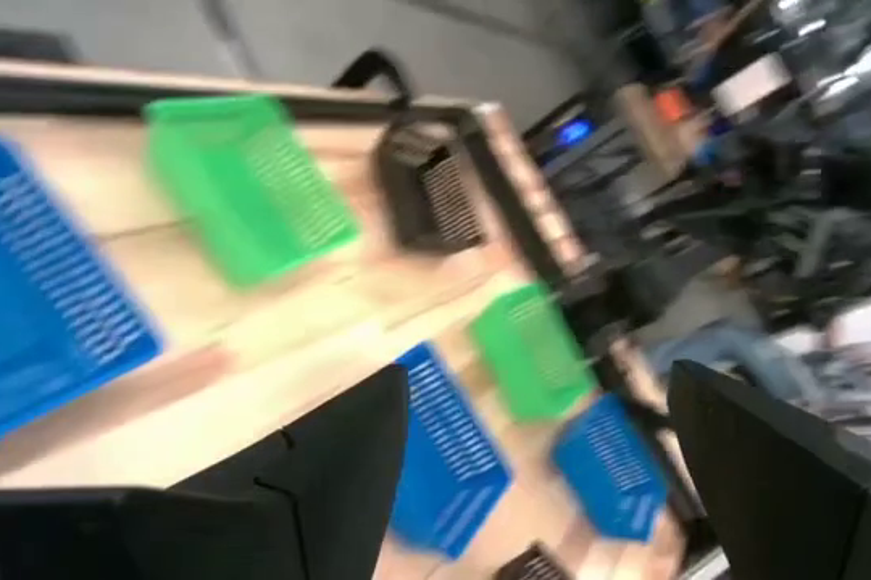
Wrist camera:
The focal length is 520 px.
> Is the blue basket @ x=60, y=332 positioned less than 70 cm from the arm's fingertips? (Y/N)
Y
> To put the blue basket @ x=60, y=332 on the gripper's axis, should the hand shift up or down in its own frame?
down
